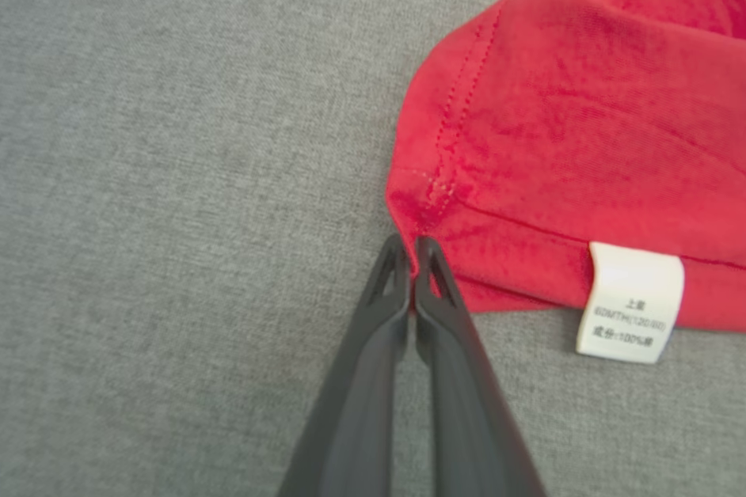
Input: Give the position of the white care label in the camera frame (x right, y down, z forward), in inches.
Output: (2.4, 0.9, 3.9)
